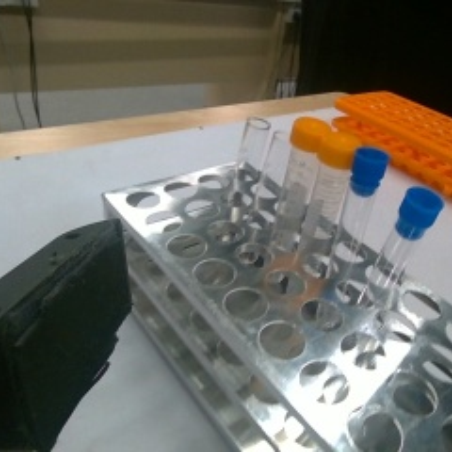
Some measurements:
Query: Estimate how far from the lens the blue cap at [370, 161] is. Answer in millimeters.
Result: ~184 millimeters
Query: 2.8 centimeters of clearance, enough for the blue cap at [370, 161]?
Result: yes
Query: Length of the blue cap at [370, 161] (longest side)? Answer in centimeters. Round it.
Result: ~2 centimeters
